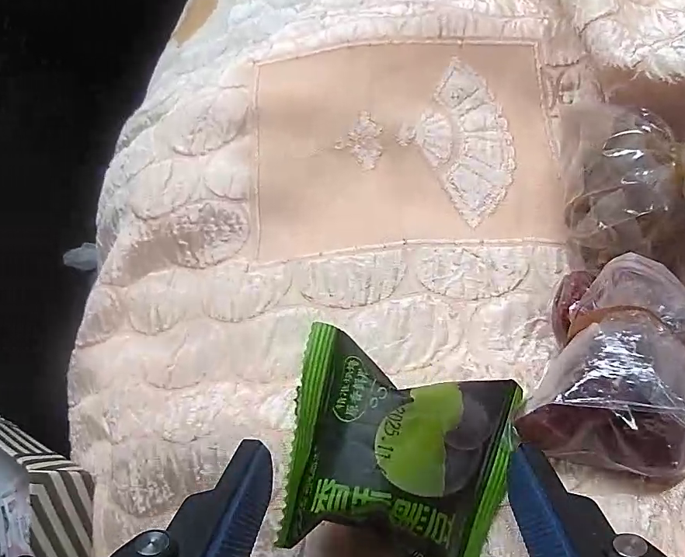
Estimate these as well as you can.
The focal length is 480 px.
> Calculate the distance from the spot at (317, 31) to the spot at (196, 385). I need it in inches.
6.8 in
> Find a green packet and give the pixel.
(394, 470)
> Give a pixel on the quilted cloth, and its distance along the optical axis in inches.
(394, 140), 7.8 in
